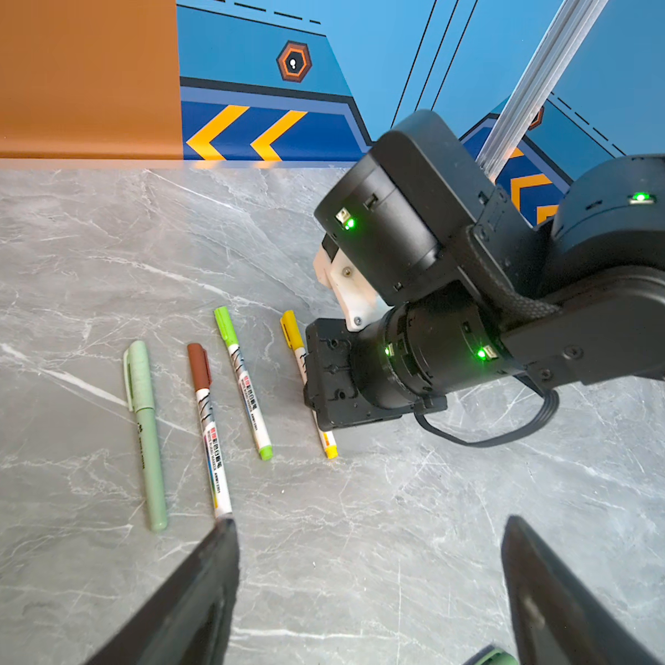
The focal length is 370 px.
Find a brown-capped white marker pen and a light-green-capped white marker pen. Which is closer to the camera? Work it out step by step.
Brown-capped white marker pen: pixel (209, 426), depth ≈ 28.3 cm
Light-green-capped white marker pen: pixel (241, 382), depth ≈ 31.3 cm
Comparison: 28.3 < 31.3
Answer: brown-capped white marker pen
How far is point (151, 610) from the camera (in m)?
0.063
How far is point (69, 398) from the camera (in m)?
0.270
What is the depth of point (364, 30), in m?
0.483
